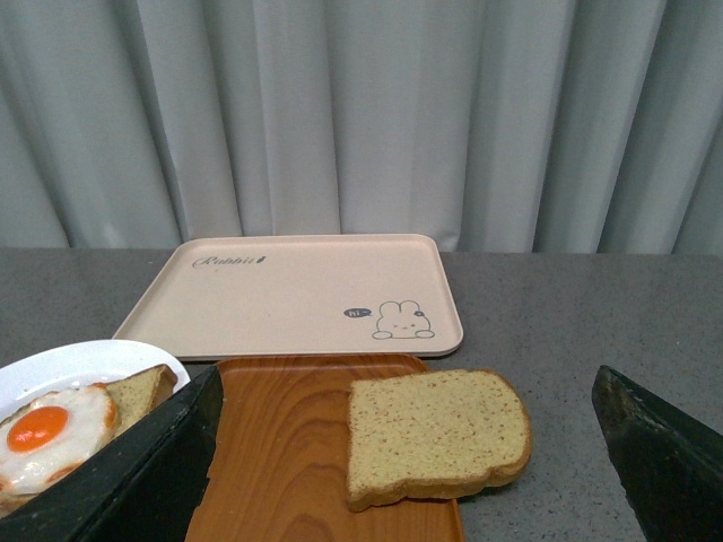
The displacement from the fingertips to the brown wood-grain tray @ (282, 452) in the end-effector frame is 3 inches left, 9 inches down and 7 inches forward.
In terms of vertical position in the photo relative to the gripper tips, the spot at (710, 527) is further down.
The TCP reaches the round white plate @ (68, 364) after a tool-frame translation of 12 inches left, 9 inches down and 10 inches forward.
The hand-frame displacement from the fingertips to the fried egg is 9 inches left, 8 inches down and 6 inches forward.
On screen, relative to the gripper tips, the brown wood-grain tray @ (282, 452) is lower.
